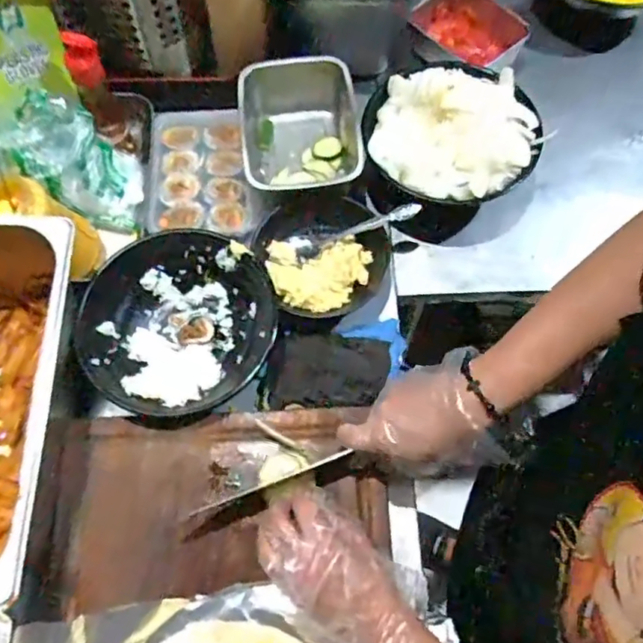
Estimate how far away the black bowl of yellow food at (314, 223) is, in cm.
62.6
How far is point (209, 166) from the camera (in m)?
0.674
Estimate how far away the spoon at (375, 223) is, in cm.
62.0
